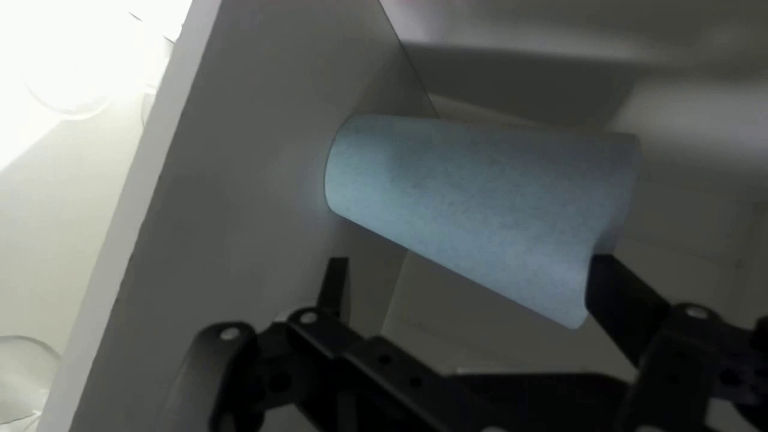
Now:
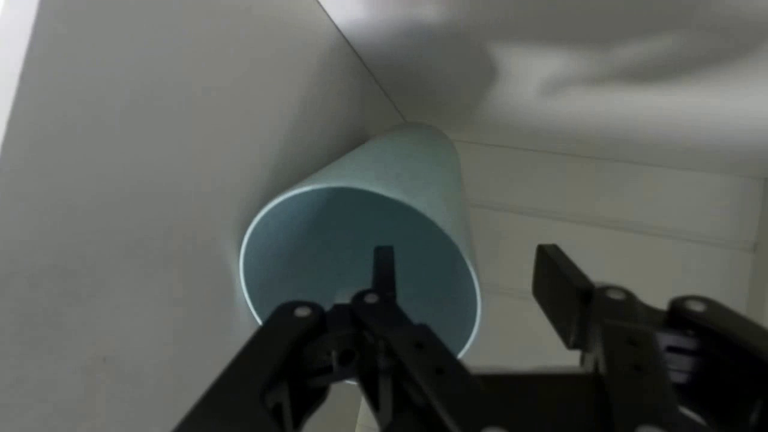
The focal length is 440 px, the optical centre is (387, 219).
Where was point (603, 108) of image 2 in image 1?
[614, 125]
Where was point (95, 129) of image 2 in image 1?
[231, 93]
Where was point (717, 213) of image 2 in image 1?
[709, 232]
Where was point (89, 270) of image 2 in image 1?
[212, 193]
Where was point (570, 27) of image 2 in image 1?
[588, 53]
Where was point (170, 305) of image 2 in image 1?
[252, 233]
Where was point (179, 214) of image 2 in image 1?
[268, 165]
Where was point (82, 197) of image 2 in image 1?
[217, 140]
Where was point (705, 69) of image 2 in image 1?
[698, 99]
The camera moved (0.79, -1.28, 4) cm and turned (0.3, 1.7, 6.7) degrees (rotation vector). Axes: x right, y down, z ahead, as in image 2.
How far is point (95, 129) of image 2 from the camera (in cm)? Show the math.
In image 1: (231, 93)
Lens distortion: small
With the camera's turn undone = (231, 93) rotated by (-0.3, -1.7, -6.7) degrees = (203, 114)
Shift in x = 203 - 95 = 108 px
Pixels from centre = 203 - 387 = -184 px
Depth = (focal length * move right - pixels from centre * move ahead) / shift = (440 * 0.79 - (-184) * 4) / 108 = (347.6 - (-736)) / 108 = 1083.6 / 108 = 10.0 cm
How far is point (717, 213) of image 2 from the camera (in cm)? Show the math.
In image 1: (709, 232)
Lens distortion: small
With the camera's turn undone = (709, 232) rotated by (-0.3, -1.7, -6.7) degrees = (689, 198)
Shift in x = 689 - 717 = -28 px
Pixels from centre = 689 - 387 = 302 px
Depth = (focal length * move right - pixels from centre * move ahead) / shift = (440 * 0.79 - 302 * 4) / (-28) = (347.6 - 1208) / (-28) = -860.4 / (-28) = 30.7 cm
